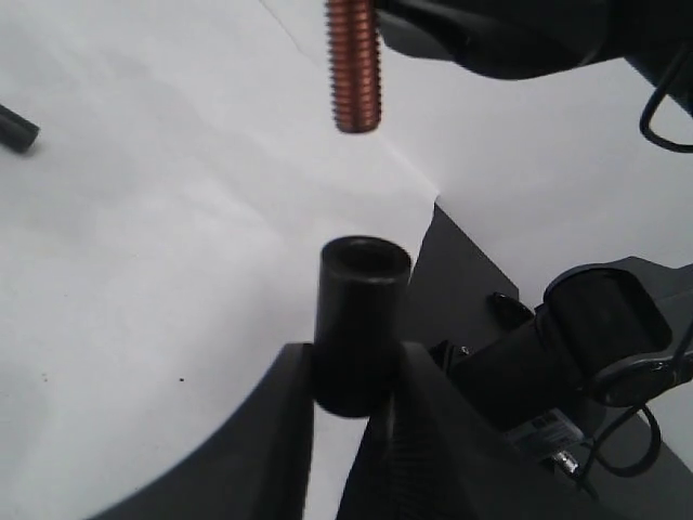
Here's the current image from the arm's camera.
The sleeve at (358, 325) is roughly 1.6 cm across.
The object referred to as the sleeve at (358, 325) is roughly 3.7 cm long.
